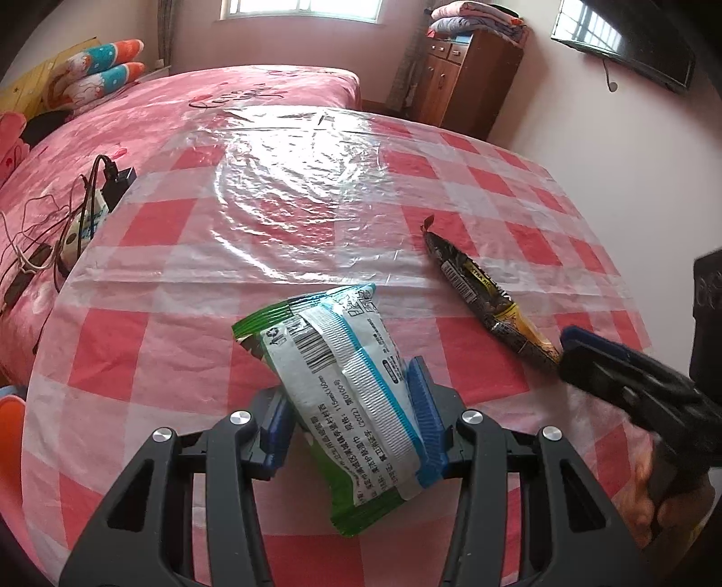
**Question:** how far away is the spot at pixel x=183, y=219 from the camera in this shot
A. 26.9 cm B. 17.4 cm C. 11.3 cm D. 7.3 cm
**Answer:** B

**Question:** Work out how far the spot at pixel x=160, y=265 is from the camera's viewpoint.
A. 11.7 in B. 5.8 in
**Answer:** B

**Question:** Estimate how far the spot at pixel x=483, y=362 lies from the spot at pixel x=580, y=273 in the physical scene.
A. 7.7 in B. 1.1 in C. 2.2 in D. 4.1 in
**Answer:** A

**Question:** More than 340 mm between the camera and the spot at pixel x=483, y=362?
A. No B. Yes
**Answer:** A

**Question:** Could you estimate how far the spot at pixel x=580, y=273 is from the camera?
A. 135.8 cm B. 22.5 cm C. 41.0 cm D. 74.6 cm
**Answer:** B

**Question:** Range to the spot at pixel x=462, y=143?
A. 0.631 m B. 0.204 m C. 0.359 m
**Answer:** C

